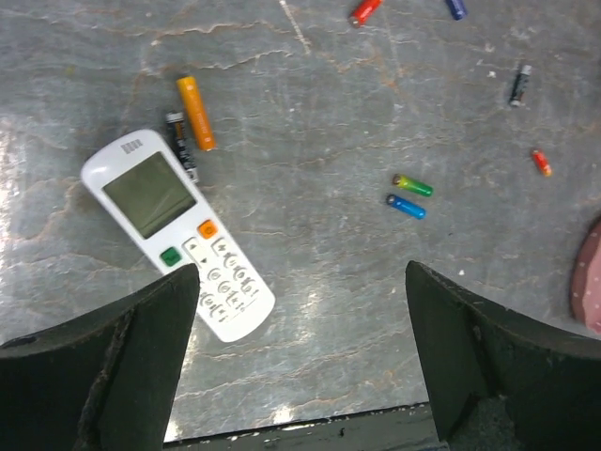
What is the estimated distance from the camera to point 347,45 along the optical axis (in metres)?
0.271

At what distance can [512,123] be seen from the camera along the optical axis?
1.283 feet

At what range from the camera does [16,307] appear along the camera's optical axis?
0.199 m

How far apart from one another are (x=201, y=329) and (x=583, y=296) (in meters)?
0.537

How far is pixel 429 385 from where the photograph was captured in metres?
0.122

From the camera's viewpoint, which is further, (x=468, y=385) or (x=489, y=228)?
(x=489, y=228)

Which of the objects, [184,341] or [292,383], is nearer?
[184,341]

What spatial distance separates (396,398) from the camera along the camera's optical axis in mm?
379

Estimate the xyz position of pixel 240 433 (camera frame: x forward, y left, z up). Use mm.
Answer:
(288, 52, -164)

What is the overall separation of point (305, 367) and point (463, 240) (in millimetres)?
210

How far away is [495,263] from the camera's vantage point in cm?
42.4

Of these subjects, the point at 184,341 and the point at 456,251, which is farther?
the point at 456,251

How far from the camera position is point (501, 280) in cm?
43.8

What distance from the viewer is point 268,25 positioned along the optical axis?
0.239 meters

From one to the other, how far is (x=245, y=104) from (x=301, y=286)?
0.141m

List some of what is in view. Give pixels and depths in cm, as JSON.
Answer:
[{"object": "dark battery", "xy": [181, 146], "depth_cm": 21.7}, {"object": "orange battery", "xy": [195, 113], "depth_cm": 21.8}, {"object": "white remote control", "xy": [174, 230], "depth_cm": 21.2}]

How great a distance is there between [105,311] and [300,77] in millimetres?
212

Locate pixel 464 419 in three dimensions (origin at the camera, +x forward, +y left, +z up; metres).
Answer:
(0.097, -0.042, -0.051)
